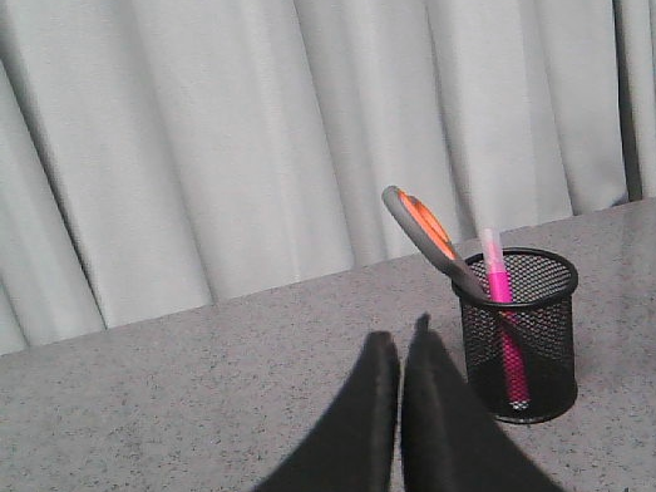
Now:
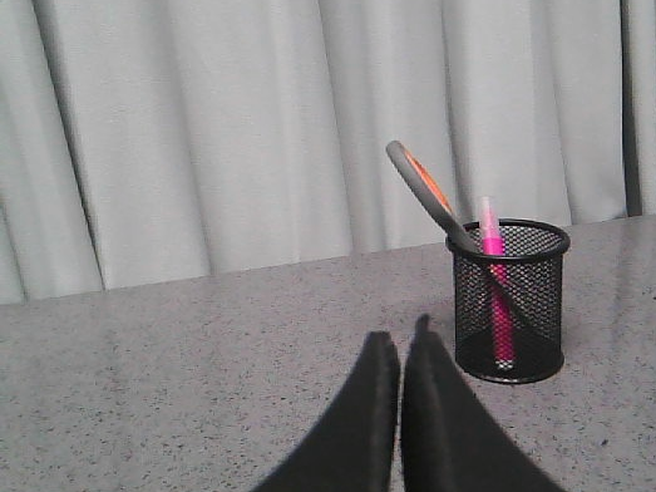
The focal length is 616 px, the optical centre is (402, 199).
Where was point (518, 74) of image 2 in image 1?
[510, 71]
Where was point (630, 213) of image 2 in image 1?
[630, 197]
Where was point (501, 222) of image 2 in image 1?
[505, 252]
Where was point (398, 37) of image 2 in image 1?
[383, 45]
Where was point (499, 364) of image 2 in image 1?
[514, 405]
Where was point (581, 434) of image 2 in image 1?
[602, 483]
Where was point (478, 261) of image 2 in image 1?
[486, 308]
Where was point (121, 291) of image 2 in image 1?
[123, 330]
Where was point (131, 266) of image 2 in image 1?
[130, 303]
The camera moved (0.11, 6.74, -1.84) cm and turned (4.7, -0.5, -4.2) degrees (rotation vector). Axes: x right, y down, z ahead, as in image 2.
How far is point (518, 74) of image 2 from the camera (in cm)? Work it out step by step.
In image 1: (510, 71)
Lens distortion: small
Without the rotation = (510, 71) rotated by (-4.7, 0.5, 4.2) degrees = (521, 131)
Parallax in y = 131 - 74 = 57 px
Pixels from centre = 131 - 199 = -68 px
Depth = (focal length × move down - pixels from centre × move ahead) / parallax = (616 × 6.74 - (-68) × (-1.84)) / 57 = (4151.84 - 125.12) / 57 = 4026.72 / 57 = 70.6 cm
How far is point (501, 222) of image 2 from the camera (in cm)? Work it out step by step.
In image 1: (505, 252)
Lens distortion: small
Without the rotation = (505, 252) rotated by (-4.7, 0.5, 4.2) degrees = (506, 311)
Parallax in y = 311 - 222 = 89 px
Pixels from centre = 311 - 199 = 112 px
Depth = (focal length × move down - pixels from centre × move ahead) / parallax = (616 × 6.74 - 112 × (-1.84)) / 89 = (4151.84 - (-206.08)) / 89 = 4357.92 / 89 = 49.0 cm
